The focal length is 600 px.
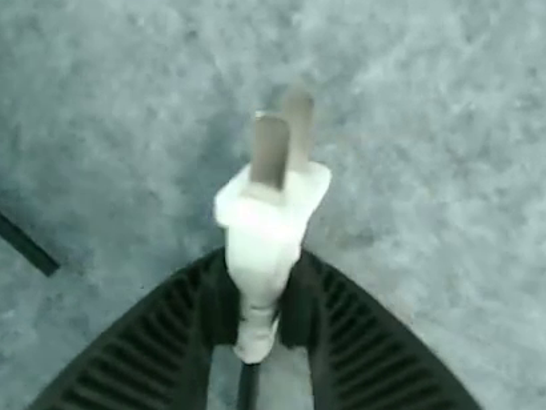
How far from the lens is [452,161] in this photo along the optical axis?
0.105m

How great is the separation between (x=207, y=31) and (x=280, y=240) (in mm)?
39

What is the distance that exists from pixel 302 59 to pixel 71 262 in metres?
0.064

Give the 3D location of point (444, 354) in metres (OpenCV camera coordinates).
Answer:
(0.034, 0.030, 0.121)

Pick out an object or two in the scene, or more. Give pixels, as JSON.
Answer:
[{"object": "white two-prong plug", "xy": [268, 208]}]

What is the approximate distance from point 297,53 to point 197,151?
2.6cm

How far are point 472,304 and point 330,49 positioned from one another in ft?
0.183

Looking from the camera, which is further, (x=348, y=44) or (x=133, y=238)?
(x=133, y=238)

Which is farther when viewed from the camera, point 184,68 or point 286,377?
point 286,377

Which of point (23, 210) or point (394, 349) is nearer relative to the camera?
point (394, 349)

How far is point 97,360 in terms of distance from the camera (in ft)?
0.305

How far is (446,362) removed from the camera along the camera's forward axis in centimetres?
12.1

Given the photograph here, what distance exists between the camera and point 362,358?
0.311 feet

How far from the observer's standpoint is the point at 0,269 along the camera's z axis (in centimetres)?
12.9

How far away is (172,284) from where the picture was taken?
108mm

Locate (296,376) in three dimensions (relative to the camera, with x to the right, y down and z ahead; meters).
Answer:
(0.005, 0.035, 0.128)

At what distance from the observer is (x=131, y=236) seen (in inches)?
4.78

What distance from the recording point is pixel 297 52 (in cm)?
10.2
